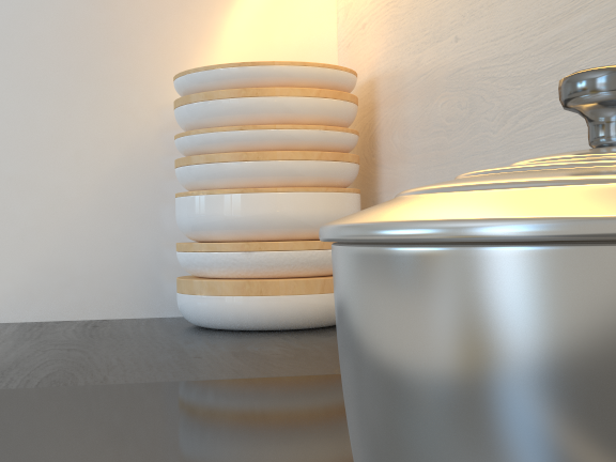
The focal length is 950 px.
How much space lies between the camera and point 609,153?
365 mm

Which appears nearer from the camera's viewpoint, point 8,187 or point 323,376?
point 323,376

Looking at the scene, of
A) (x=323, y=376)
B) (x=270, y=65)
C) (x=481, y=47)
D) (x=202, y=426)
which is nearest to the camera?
(x=202, y=426)

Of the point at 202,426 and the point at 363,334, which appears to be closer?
the point at 363,334

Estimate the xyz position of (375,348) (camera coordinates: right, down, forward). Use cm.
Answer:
(2, 4, 35)

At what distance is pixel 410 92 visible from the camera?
1.21 metres

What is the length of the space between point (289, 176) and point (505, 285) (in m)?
0.95

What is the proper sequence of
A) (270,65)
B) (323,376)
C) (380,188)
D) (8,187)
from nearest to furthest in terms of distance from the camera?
(323,376), (270,65), (380,188), (8,187)

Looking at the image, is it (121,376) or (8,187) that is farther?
(8,187)

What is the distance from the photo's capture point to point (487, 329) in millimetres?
311

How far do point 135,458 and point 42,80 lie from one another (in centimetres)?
104

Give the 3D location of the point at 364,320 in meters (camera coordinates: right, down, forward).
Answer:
(0.02, 0.03, 0.36)

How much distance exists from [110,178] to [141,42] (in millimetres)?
224

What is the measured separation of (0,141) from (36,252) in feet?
0.60

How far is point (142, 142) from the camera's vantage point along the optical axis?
1.49 m

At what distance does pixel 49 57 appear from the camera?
4.80 feet

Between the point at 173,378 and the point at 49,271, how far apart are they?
2.17 feet

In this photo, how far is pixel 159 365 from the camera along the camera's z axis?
95cm

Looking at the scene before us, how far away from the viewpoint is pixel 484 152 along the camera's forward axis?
3.21 ft

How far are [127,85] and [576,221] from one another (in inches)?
50.2

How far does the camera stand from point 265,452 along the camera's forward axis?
55 centimetres

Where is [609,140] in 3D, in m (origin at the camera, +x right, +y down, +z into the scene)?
(0.12, -0.04, 0.40)

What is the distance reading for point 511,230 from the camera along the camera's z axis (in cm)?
30
